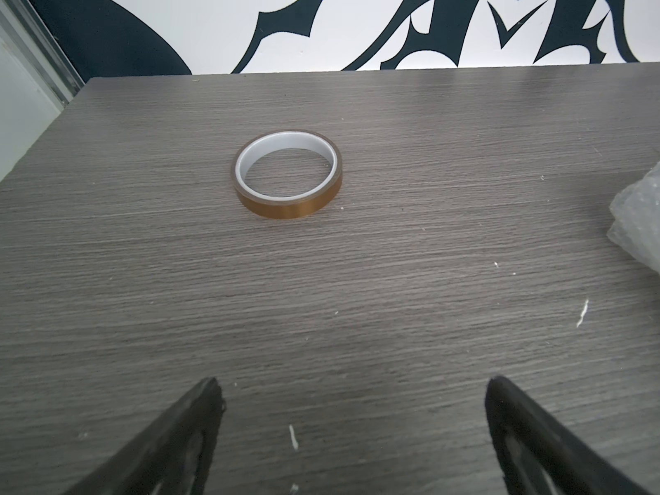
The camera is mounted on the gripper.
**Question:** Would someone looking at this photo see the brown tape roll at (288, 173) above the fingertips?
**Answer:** Yes.

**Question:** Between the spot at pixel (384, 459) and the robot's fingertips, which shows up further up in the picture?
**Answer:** The robot's fingertips.

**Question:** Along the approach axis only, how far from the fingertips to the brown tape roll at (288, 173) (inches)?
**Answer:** ~7.2 in.

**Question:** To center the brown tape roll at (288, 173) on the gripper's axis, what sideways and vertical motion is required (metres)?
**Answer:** Left 0.054 m, then up 0.024 m.

